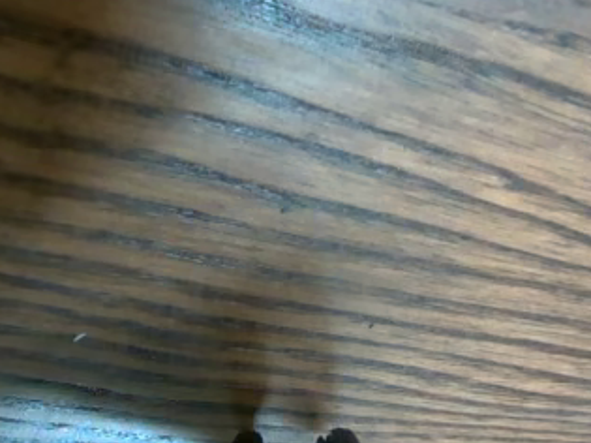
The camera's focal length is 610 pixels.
(1) Give me the range from the camera to the spot at [246, 402].
A) 0.06 m
B) 0.16 m
C) 0.04 m
D) 0.10 m
Solution: D
(2) For the log: distance between the spot at [111, 145] and the spot at [469, 243]?
A) 0.06 m
B) 0.12 m
Solution: A
(3) Depth comparison between the spot at [469, 243] and the spot at [8, 4]: which is farther?
A) the spot at [8, 4]
B) the spot at [469, 243]
Solution: B
(4) What depth does the camera see the spot at [149, 209] at?
A) 0.08 m
B) 0.17 m
Solution: A
(5) So how far away from us is the spot at [77, 419] in this picture?
A) 0.06 m
B) 0.09 m
Solution: B
(6) Give the depth of the spot at [111, 145] relative to the camera.
A) 0.08 m
B) 0.12 m
C) 0.05 m
D) 0.19 m
Solution: A
